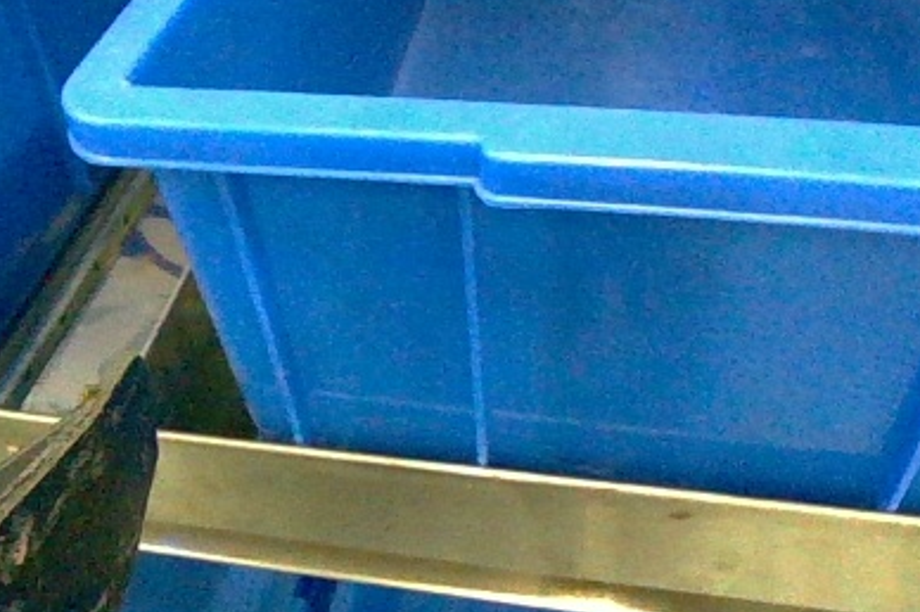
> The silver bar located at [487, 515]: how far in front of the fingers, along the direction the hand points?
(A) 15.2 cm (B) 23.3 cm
A
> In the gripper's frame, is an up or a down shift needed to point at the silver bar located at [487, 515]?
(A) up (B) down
B
